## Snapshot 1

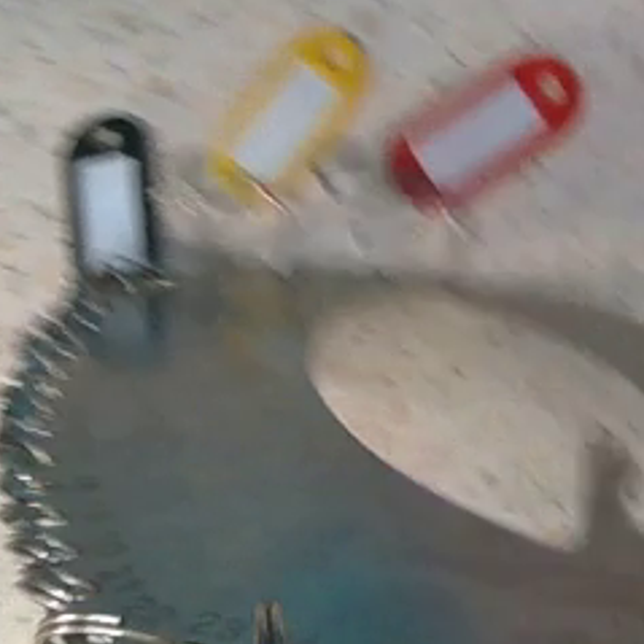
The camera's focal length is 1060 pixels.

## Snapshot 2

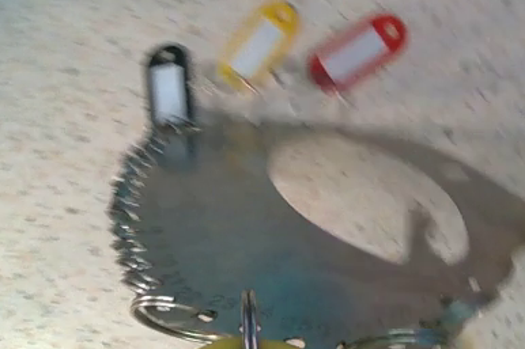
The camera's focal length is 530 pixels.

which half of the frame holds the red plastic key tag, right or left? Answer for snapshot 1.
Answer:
right
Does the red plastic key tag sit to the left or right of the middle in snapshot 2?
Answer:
right
